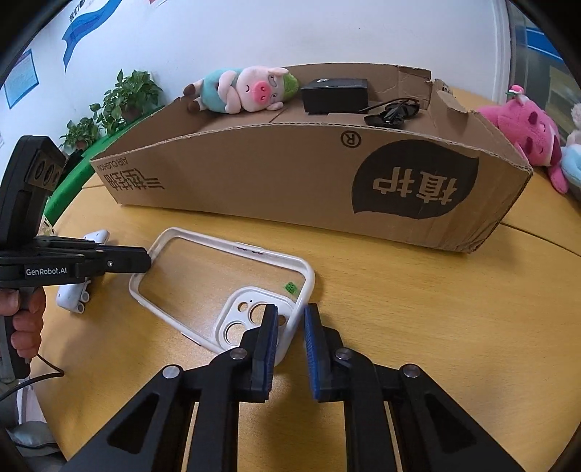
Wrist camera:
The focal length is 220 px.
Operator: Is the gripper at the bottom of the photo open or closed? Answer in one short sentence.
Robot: The gripper is open, with a gap between its two black fingers.
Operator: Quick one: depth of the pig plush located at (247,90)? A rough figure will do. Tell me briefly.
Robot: Close to 12 inches.
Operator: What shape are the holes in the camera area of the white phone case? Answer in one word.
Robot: Round
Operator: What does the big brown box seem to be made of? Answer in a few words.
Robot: Corrugated cardboard
